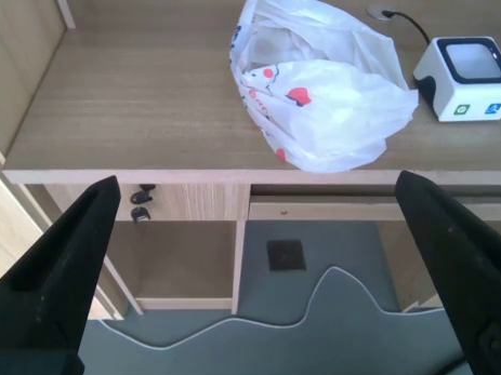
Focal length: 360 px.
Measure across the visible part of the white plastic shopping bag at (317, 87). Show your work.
Real span ~ 23.9 cm
Edges: (233, 42), (397, 130)
Apparent span = sqrt((397 - 233)**2 + (130 - 42)**2) = 186 px
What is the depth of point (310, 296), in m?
1.044
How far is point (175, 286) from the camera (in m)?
0.934
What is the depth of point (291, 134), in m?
0.405
